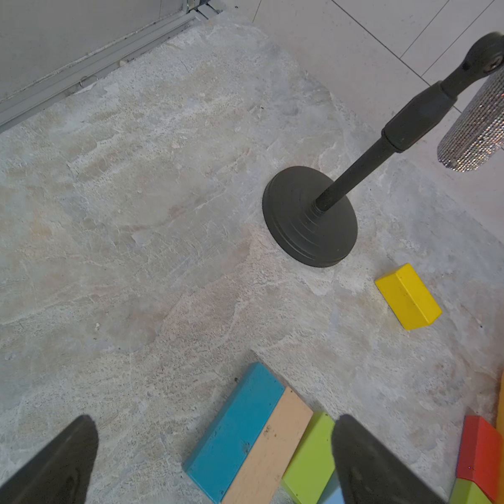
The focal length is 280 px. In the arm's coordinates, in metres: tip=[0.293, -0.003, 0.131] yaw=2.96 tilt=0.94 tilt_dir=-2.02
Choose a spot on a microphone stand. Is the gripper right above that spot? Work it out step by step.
Microphone stand: at (310, 219)
Where the gripper would land: (159, 411)
Gap right in the image ≈ 0.135 m
Gap up in the image ≈ 0.162 m
Image right, in the arm's axes = (cos(yaw), sin(yaw)) = (cos(2.96), sin(2.96)) = (-0.984, 0.181)
Image up, in the arm's axes = (-sin(yaw), cos(yaw)) = (-0.181, -0.984)
Move = gap right * image right + gap up * image up = 0.135 * (-0.984, 0.181) + 0.162 * (-0.181, -0.984) = (-0.162, -0.135) m
New position = tip + move = (0.293, -0.003) + (-0.162, -0.135) = (0.131, -0.138) m
Distance to move = sqrt((-0.162)^2 + (-0.135)^2) = 0.211 m
Lined up (within 0.02 m)? 0.211 >= 0.02, so no
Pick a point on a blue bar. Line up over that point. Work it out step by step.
Blue bar: at (237, 418)
Where the gripper would land: (159, 411)
Gap right in the image ≈ 0.054 m
Gap up in the image ≈ -0.004 m
Image right, in the arm's axes = (cos(yaw), sin(yaw)) = (cos(2.96), sin(2.96)) = (-0.984, 0.181)
Image up, in the arm's axes = (-sin(yaw), cos(yaw)) = (-0.181, -0.984)
Move = gap right * image right + gap up * image up = 0.054 * (-0.984, 0.181) + (-0.004) * (-0.181, -0.984) = (-0.052, 0.014) m
New position = tip + move = (0.293, -0.003) + (-0.052, 0.014) = (0.241, 0.011) m
Distance to move = sqrt((-0.052)^2 + 0.014^2) = 0.054 m
Already lined up (within 0.02 m)? 0.054 >= 0.02, so no
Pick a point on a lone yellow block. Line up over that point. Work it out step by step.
Lone yellow block: at (409, 296)
Where the gripper would land: (159, 411)
Gap right in the image ≈ 0.234 m
Gap up in the image ≈ 0.094 m
Image right, in the arm's axes = (cos(yaw), sin(yaw)) = (cos(2.96), sin(2.96)) = (-0.984, 0.181)
Image up, in the arm's axes = (-sin(yaw), cos(yaw)) = (-0.181, -0.984)
Move = gap right * image right + gap up * image up = 0.234 * (-0.984, 0.181) + 0.094 * (-0.181, -0.984) = (-0.247, -0.050) m
New position = tip + move = (0.293, -0.003) + (-0.247, -0.050) = (0.046, -0.053) m
Distance to move = sqrt((-0.247)^2 + (-0.050)^2) = 0.252 m
Already lined up (within 0.02 m)? 0.252 >= 0.02, so no
